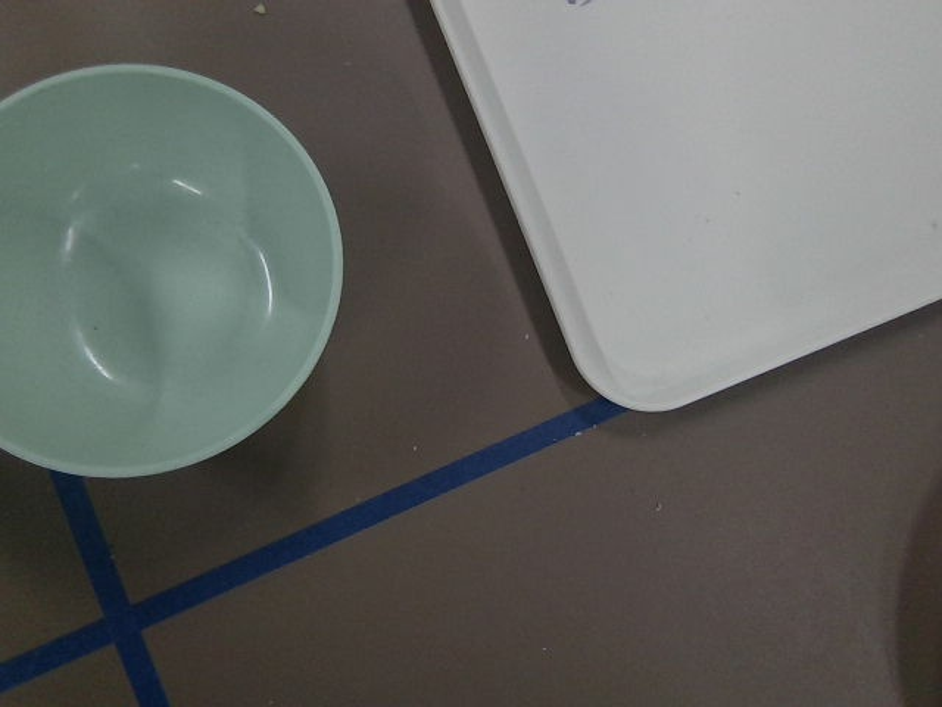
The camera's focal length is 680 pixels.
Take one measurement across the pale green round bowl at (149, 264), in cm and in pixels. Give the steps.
Real size: about 13.0 cm
Edge pixels: (171, 69), (171, 470)
Size in the image = 470 - 69 = 401 px
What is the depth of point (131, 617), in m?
0.256
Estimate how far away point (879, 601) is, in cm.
28.9
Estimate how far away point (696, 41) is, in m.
0.309
